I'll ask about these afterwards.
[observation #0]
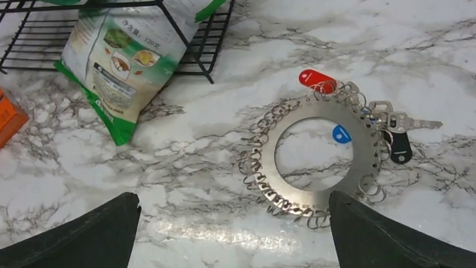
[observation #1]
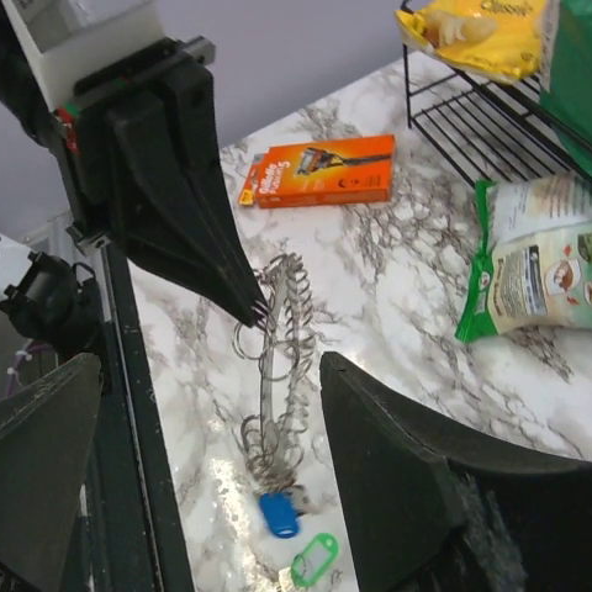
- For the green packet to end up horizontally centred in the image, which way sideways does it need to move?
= left
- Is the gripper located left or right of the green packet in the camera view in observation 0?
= right
